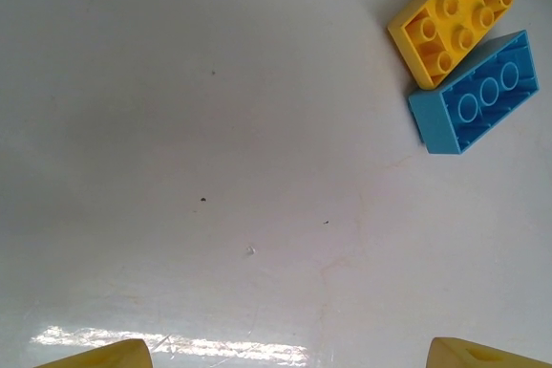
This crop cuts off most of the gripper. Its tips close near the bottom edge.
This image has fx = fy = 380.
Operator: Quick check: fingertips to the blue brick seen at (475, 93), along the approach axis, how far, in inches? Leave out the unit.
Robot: 4.5
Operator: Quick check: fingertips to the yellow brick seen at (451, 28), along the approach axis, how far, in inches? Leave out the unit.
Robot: 4.5
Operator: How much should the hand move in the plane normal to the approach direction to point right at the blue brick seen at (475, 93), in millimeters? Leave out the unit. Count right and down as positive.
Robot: 88, -49
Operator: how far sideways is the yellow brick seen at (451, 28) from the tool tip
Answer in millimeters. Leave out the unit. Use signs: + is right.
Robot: 72
